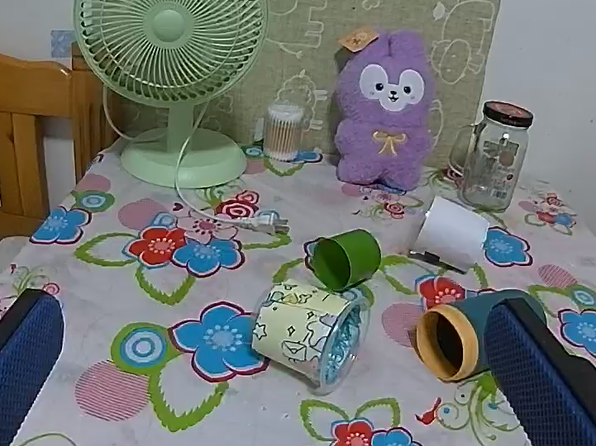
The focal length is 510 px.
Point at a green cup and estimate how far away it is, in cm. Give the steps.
Pixel: (345, 256)
Edge pixels: (310, 269), (380, 252)
Span in the image = sqrt((380 - 310)**2 + (269 - 252)**2) = 72 px
True span ~ 7.2 cm
Distance from the camera = focal length * true span / span in the image = 510 * 7.2 / 72 = 51.0 cm
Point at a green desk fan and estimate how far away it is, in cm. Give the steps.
Pixel: (175, 58)
Edge pixels: (102, 82), (266, 23)
Span in the image = sqrt((266 - 102)**2 + (82 - 23)**2) = 174 px
True span ~ 20.2 cm
Distance from the camera = focal length * true span / span in the image = 510 * 20.2 / 174 = 59.2 cm
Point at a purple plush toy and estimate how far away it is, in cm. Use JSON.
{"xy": [386, 107], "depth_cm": 67.0}
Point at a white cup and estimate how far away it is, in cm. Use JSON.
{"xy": [451, 227], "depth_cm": 50.4}
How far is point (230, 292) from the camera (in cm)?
45.7
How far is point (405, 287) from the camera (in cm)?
48.5
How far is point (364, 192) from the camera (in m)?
0.681
